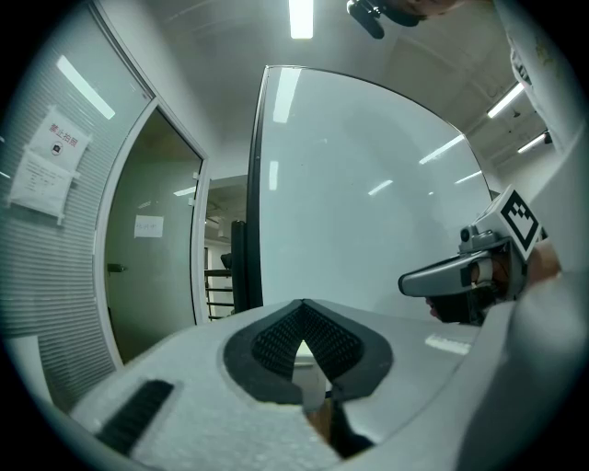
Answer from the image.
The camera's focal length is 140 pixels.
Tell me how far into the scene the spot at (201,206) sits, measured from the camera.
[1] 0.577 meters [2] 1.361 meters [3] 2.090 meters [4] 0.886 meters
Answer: [2] 1.361 meters
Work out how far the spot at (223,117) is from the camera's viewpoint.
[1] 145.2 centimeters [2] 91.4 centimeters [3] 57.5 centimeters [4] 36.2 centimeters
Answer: [1] 145.2 centimeters
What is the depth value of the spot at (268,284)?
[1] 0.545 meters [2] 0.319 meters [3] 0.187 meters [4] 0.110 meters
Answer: [3] 0.187 meters
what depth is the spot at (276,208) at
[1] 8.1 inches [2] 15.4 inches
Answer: [1] 8.1 inches
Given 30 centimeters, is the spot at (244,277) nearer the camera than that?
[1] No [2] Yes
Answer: [2] Yes
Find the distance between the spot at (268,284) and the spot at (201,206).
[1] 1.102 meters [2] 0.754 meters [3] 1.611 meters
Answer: [3] 1.611 meters
